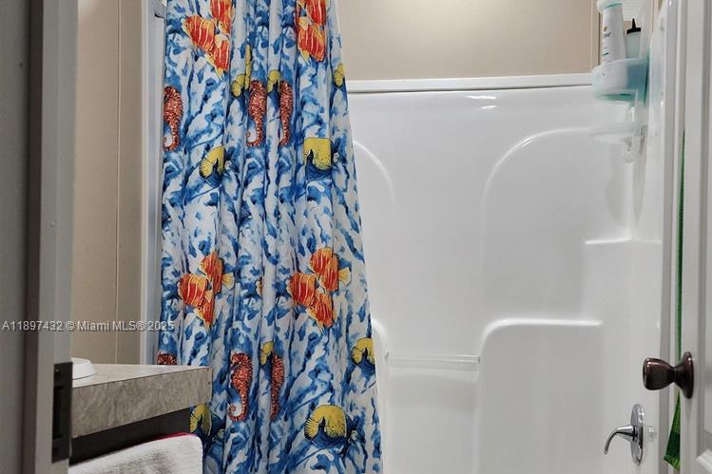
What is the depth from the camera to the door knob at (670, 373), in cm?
108.2
